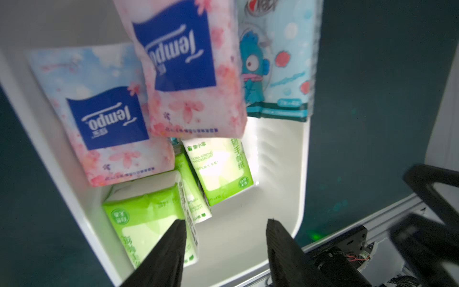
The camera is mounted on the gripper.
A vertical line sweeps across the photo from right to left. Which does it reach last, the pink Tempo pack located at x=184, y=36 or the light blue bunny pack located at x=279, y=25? the pink Tempo pack
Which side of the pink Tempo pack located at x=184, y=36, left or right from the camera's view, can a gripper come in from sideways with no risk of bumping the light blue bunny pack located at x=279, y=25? left
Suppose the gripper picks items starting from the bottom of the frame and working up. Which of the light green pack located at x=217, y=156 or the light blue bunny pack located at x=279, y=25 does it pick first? the light green pack
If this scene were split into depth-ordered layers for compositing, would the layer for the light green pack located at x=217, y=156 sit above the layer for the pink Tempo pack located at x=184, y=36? no
